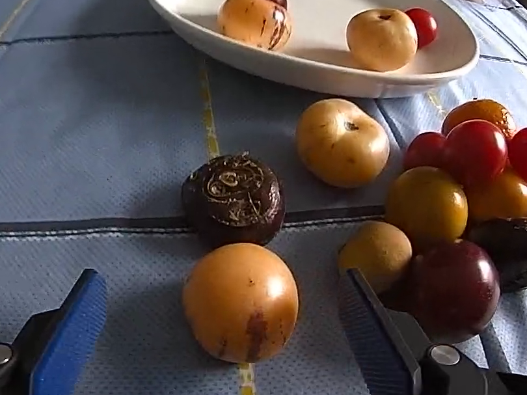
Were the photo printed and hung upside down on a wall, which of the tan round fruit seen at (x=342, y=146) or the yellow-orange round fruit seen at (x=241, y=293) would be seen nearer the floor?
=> The tan round fruit
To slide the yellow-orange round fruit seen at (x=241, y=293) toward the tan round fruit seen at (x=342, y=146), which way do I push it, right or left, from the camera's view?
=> Right
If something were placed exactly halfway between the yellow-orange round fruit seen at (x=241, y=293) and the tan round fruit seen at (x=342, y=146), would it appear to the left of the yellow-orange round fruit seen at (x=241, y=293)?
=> No
